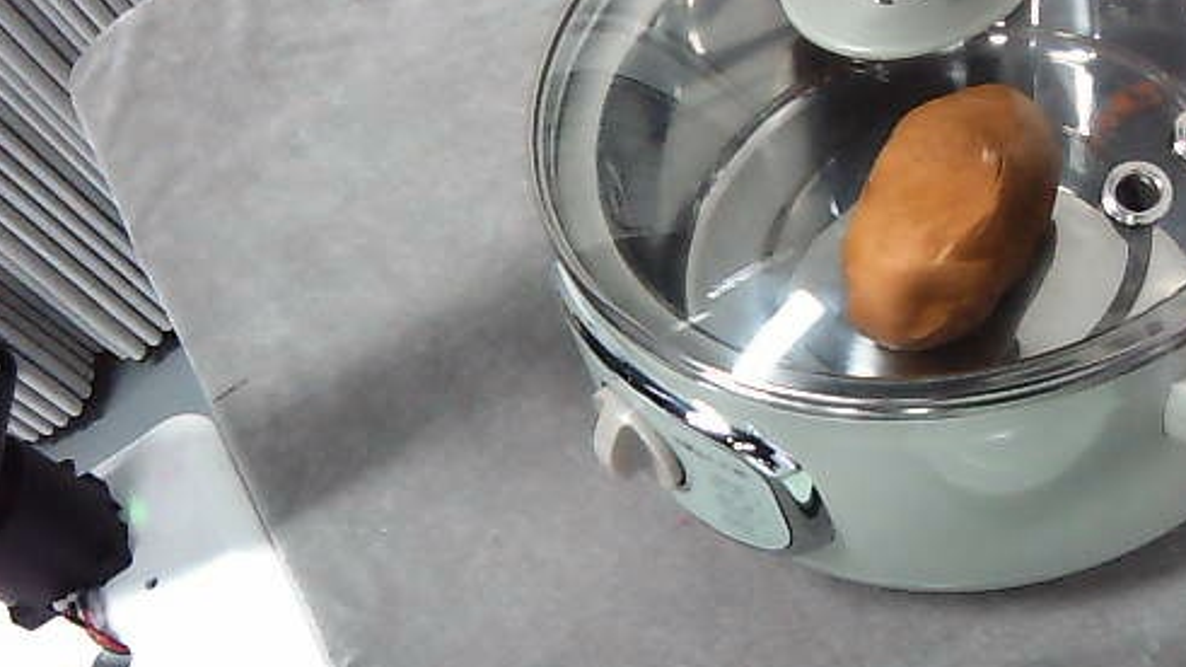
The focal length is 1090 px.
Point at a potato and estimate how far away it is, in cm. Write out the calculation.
Position in the image: (948, 225)
Edge pixels: (887, 346), (1014, 91)
Size in pixels = √((1014 - 887)² + (346 - 91)²) = 285 px
True size ≈ 8.8 cm
Distance from the camera = focal length × true size / size in pixels = 1090 × 8.8 / 285 = 33.7 cm
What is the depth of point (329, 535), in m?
0.465
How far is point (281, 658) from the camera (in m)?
0.443
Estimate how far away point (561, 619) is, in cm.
41.7
